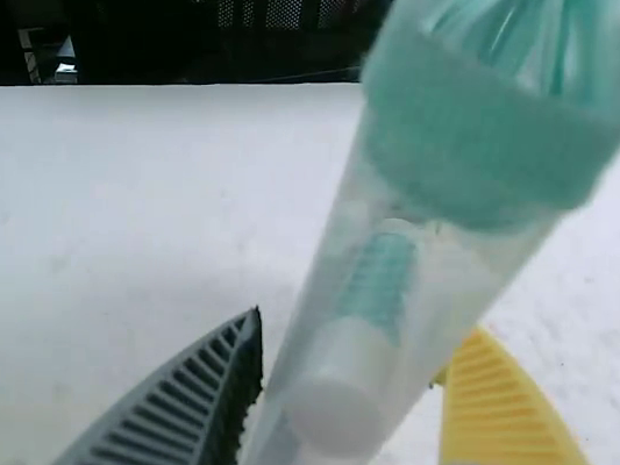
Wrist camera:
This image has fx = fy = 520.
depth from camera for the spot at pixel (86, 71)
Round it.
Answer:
Its depth is about 65 cm.
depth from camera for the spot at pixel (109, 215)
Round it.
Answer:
Its depth is about 34 cm.
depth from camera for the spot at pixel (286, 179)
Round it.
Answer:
Its depth is about 39 cm.
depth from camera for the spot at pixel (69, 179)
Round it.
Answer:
Its depth is about 36 cm.
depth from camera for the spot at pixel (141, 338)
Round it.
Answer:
Its depth is about 28 cm.
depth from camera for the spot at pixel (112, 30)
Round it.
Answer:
Its depth is about 59 cm.
